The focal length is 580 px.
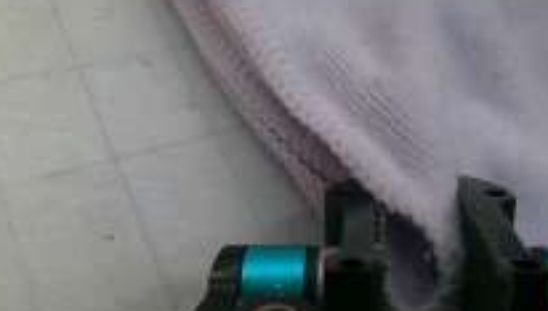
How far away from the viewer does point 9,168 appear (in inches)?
4.39

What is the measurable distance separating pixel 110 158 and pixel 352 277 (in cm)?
6.2

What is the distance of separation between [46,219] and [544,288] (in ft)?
0.273

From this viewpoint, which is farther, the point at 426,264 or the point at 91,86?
the point at 91,86

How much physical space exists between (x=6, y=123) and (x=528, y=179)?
0.102 metres

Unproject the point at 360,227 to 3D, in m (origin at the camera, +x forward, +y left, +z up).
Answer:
(0.082, -0.013, -0.010)

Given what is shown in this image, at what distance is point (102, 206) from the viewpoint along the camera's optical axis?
11.0 cm

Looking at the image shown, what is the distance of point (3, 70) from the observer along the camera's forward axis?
124 mm

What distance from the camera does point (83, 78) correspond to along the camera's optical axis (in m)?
0.126

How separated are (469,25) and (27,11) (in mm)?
102

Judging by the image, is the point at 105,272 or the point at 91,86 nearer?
the point at 105,272

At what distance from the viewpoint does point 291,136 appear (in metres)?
0.102

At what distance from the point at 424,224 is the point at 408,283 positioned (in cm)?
1.0

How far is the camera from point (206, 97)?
0.118 meters

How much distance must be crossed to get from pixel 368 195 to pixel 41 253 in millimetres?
56

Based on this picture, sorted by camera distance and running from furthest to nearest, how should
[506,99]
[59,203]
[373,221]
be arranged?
[506,99], [59,203], [373,221]

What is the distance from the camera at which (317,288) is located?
77 millimetres

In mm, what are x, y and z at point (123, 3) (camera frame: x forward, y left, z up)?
(139, 33, 34)

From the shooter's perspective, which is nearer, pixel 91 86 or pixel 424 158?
pixel 424 158

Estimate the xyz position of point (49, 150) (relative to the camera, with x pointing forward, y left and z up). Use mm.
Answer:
(115, 41, 1)

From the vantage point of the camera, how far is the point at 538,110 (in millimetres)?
133

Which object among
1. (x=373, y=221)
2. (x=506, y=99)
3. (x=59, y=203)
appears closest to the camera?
(x=373, y=221)

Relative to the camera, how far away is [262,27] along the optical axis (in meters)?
0.111
